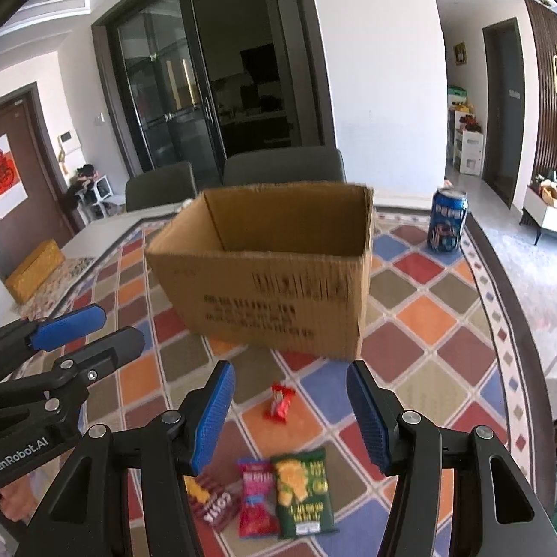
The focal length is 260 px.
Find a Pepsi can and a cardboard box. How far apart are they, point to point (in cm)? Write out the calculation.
Pepsi can: pixel (449, 202), depth ~ 33.7 cm
Cardboard box: pixel (271, 265), depth ~ 21.0 cm
Difference in the image plane ~ 28.9 cm
Depth difference = 33.7 - 21.0 = 12.7 cm
Distance = sqrt(difference in the image plane**2 + depth difference**2) = sqrt(28.9**2 + 12.7**2) = 31.6 cm
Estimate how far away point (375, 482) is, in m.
0.188
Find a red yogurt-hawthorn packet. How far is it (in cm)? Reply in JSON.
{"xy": [259, 521], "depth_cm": 16.4}
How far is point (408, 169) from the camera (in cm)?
118.9
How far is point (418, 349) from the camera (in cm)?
28.5
